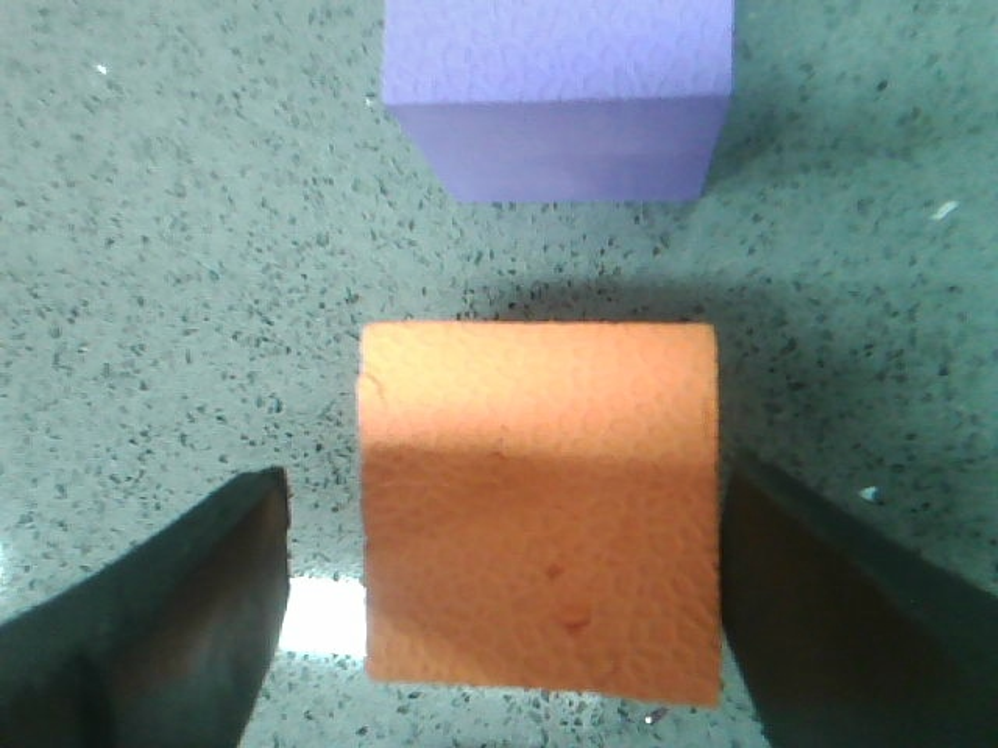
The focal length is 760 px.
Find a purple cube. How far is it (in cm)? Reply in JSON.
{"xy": [552, 94], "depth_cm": 13.1}
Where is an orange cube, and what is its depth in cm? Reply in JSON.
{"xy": [540, 501], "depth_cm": 12.3}
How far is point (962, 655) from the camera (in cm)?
6.5
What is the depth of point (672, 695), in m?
0.116
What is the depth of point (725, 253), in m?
0.182
